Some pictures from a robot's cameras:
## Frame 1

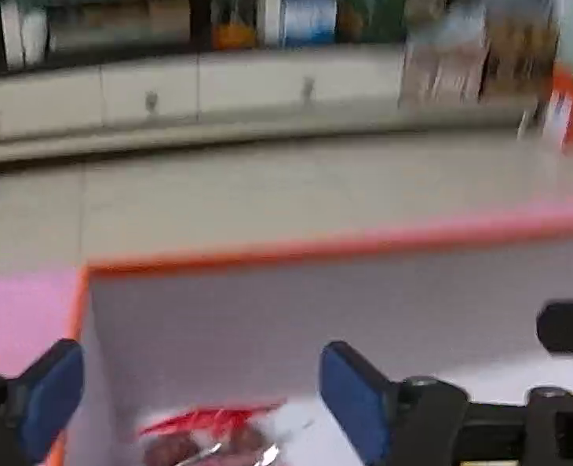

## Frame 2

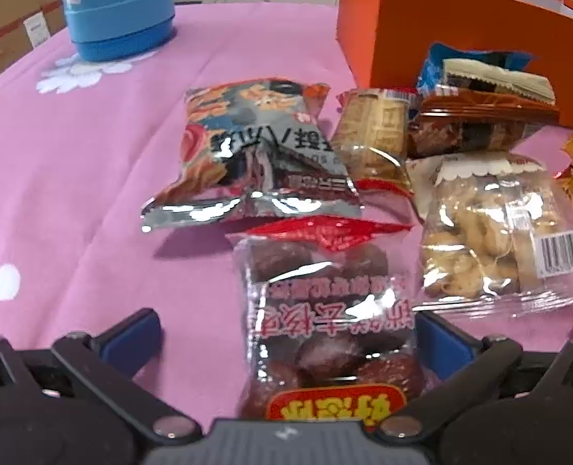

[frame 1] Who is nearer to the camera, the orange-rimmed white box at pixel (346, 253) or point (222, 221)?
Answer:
the orange-rimmed white box at pixel (346, 253)
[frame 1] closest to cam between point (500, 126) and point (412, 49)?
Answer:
point (412, 49)
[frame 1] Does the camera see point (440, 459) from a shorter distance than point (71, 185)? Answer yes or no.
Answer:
yes
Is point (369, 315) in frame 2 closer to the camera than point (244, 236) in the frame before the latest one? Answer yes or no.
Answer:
yes
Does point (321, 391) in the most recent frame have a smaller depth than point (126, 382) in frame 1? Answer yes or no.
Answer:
yes
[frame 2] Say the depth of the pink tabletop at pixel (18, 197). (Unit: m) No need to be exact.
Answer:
about 0.2 metres
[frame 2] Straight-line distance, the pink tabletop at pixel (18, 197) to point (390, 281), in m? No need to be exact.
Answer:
about 0.2 metres
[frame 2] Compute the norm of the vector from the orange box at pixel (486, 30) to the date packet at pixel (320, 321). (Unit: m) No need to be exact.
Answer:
about 0.2 metres
